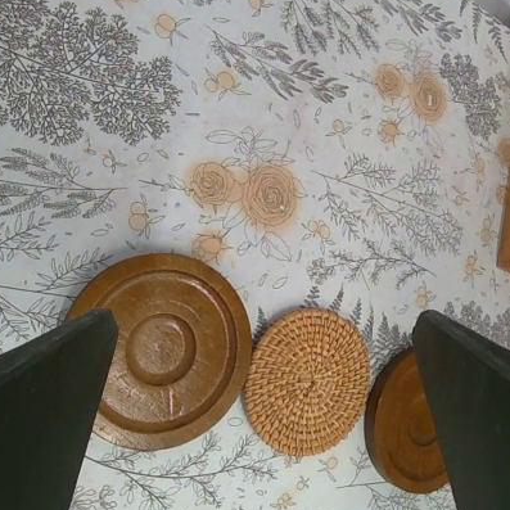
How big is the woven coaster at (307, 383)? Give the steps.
Actual size ≈ 9.5 cm
Opposite edges: (289, 454), (327, 311)
Size in the image = sqrt((327 - 289)^2 + (454 - 311)^2) = 148 px
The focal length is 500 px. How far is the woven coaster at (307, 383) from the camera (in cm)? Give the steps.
Depth = focal length * actual size / size in the image = 500 * 9.5 / 148 = 32.1 cm
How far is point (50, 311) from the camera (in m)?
0.260
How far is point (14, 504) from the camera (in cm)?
9.3
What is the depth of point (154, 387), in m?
0.277
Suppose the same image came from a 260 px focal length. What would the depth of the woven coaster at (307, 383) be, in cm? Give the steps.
Depth = focal length * actual size / size in the image = 260 * 9.5 / 148 = 16.7 cm
